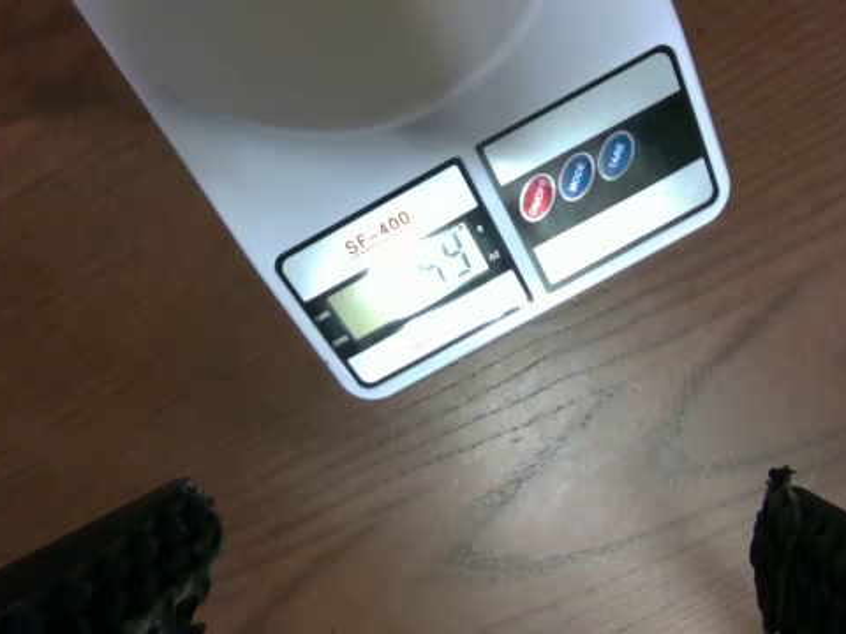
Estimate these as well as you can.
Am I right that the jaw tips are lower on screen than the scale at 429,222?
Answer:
Yes.
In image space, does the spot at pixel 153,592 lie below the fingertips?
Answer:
Yes.
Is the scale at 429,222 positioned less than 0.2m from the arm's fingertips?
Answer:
Yes.
